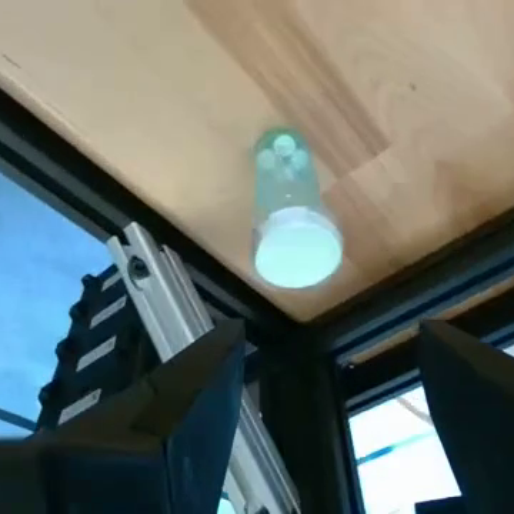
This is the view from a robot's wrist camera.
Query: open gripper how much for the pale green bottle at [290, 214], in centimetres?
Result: Best guess: 2.3 cm.
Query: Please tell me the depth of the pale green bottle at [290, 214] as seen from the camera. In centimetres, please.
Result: 12.7 cm or so.
